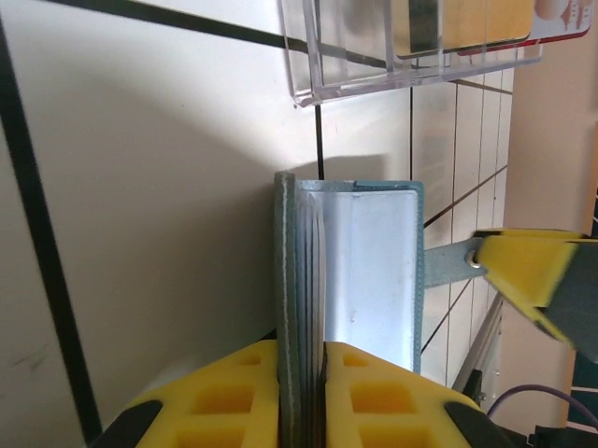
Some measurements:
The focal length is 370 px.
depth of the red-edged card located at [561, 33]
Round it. Its depth is about 0.16 m.
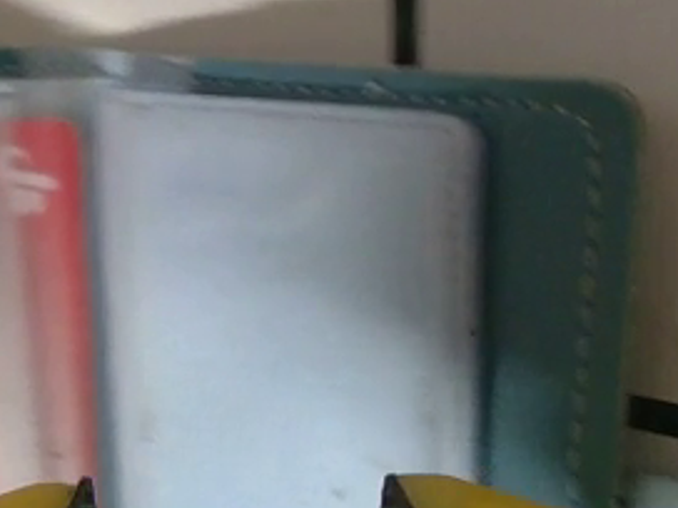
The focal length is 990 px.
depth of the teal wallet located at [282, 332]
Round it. Its depth is about 0.12 m.
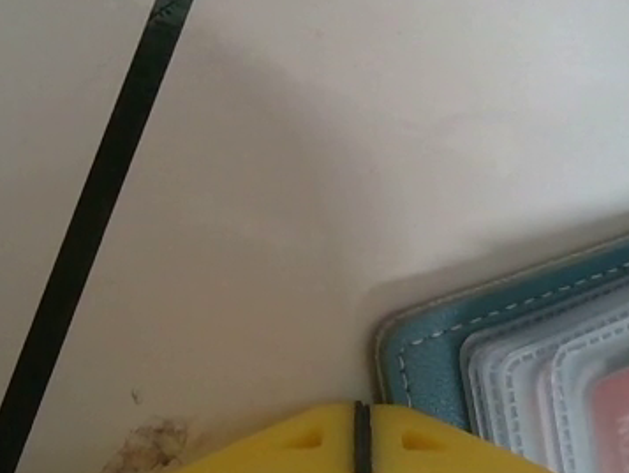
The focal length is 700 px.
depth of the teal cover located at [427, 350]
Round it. Its depth is about 0.09 m.
